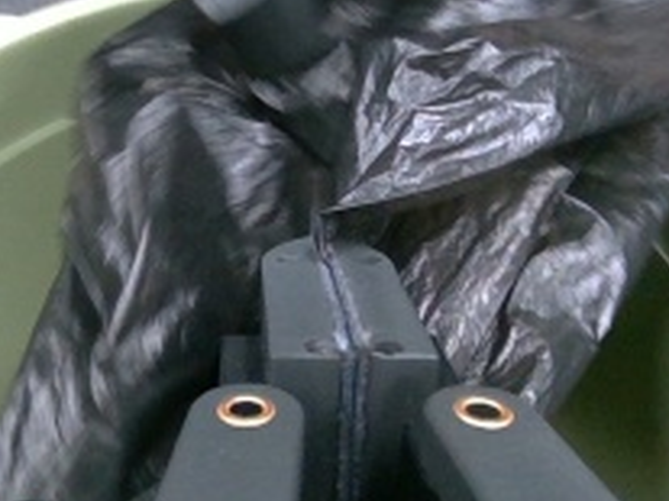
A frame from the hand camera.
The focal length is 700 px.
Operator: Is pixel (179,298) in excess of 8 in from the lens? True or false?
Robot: false
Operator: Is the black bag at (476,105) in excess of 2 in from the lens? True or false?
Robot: true
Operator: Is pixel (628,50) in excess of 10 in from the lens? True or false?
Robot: false
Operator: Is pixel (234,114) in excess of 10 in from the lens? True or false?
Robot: false
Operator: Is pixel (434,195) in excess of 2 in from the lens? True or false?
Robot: true
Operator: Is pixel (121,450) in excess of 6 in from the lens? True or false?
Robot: false
